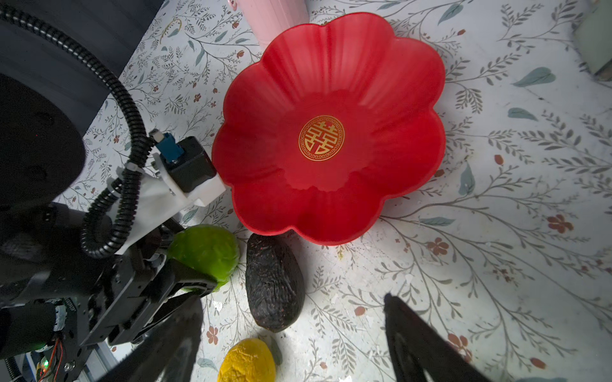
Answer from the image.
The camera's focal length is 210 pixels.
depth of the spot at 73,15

Estimated at 45.2 centimetres.

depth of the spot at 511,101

Estimated at 21.2 centimetres.

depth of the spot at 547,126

Estimated at 19.6 centimetres.

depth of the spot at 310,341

Estimated at 21.8 centimetres.

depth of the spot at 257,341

Estimated at 21.7 centimetres.

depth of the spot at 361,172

Estimated at 24.1 centimetres.

